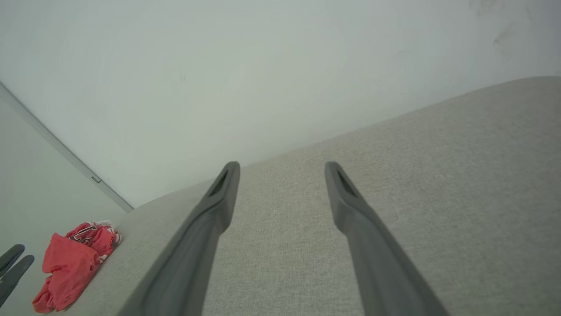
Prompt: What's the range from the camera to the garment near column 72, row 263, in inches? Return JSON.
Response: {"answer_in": 16.2}

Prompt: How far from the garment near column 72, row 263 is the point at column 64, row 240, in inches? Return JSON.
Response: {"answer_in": 3.3}

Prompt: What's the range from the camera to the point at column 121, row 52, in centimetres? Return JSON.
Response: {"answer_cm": 58.6}

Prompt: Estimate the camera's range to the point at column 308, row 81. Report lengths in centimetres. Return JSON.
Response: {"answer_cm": 55.0}

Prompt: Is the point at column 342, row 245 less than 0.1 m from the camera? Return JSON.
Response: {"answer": false}

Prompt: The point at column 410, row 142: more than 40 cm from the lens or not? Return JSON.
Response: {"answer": false}

